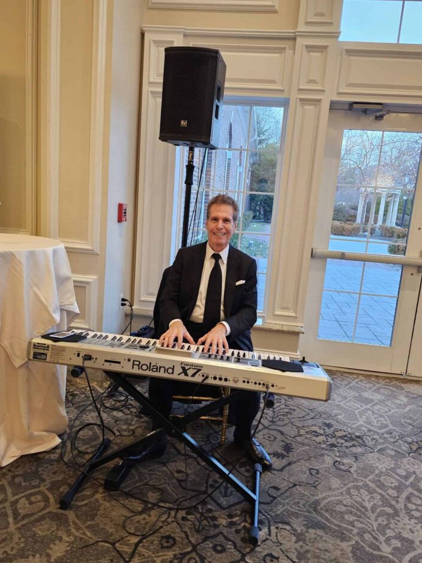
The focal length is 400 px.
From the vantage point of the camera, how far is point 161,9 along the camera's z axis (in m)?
2.92

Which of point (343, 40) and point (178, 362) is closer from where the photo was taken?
point (178, 362)

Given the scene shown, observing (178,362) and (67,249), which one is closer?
(178,362)

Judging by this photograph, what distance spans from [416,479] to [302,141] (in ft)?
7.34

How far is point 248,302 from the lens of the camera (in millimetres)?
2101

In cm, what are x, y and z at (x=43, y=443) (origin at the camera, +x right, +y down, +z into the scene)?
(-84, 81, 201)

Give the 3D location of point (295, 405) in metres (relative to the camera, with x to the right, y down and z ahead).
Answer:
(0.57, 0.84, 2.74)

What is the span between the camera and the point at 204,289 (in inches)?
82.9

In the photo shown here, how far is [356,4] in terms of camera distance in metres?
2.93

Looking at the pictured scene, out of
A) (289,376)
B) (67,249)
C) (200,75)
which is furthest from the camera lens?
(67,249)

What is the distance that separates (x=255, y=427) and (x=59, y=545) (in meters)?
1.24

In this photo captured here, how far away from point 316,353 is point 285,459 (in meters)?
1.42

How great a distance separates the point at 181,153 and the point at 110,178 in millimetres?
715

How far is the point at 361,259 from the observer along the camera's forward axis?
10.5ft

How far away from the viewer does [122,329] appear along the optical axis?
3.28m

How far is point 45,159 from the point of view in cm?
265

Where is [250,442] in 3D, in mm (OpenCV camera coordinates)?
(200, 828, 2086)

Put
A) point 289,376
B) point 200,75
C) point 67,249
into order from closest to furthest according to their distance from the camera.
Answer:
point 289,376 < point 200,75 < point 67,249

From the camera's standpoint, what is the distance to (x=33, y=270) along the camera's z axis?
186 cm

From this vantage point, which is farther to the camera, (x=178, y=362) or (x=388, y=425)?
(x=388, y=425)

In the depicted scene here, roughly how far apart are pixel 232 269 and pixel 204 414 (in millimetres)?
781

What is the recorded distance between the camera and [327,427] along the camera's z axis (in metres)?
2.48

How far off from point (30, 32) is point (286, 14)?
176 centimetres
